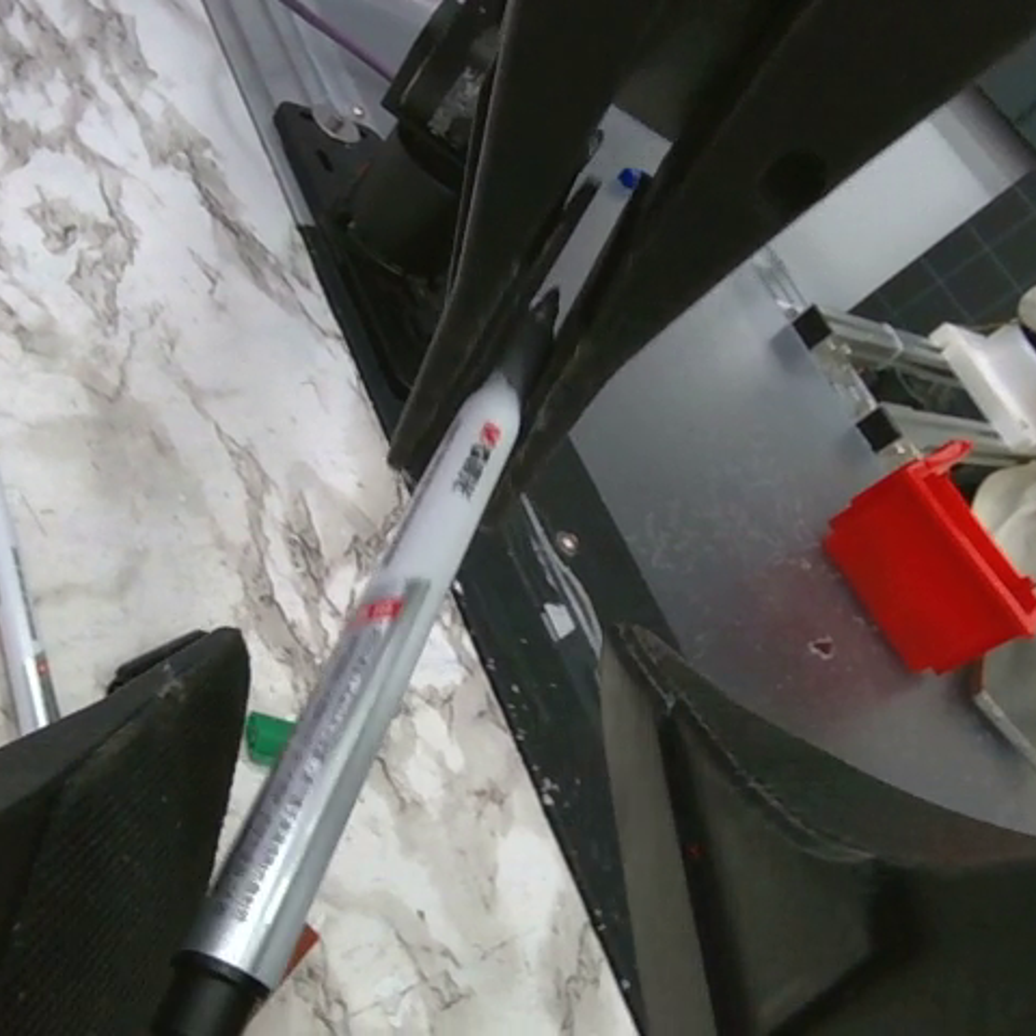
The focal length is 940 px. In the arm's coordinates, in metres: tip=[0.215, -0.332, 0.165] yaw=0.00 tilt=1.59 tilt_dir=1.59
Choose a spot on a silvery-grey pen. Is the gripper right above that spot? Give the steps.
Silvery-grey pen: at (24, 659)
Spot straight below the gripper: (119, 922)
Error right in the picture ~ -0.044 m
Error up in the picture ~ 0.059 m
Picture right, in the arm's axes = (cos(yaw), sin(yaw)) = (cos(0.00), sin(0.00)) = (1.000, 0.000)
Picture up, in the arm's axes = (-sin(yaw), cos(yaw)) = (0.000, 1.000)
Move = error right * picture right + error up * picture up = -0.044 * (1.000, 0.000) + 0.059 * (0.000, 1.000) = (-0.044, 0.059) m
New position = tip + move = (0.215, -0.332) + (-0.044, 0.059) = (0.171, -0.273) m
Distance to move = sqrt((-0.044)**2 + 0.059**2) = 0.074 m
Lined up (within 0.02 m)? 0.074 >= 0.02, so no
